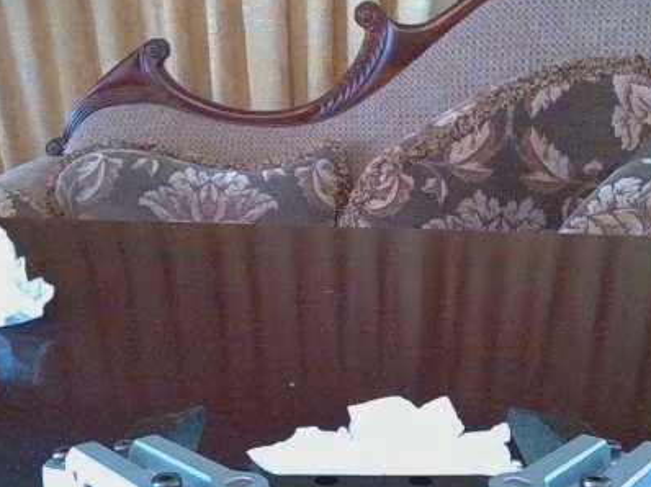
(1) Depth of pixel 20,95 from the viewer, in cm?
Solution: The camera is 234.7 cm from pixel 20,95.
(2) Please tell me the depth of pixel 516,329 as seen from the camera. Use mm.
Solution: 354 mm from the camera.
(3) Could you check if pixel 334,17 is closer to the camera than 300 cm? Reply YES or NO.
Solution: YES
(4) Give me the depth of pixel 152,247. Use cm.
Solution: 48.6 cm from the camera.
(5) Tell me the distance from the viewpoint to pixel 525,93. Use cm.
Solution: That's 133.3 cm.
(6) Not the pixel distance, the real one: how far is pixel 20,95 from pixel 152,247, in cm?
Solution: I'd say 217.2 cm.
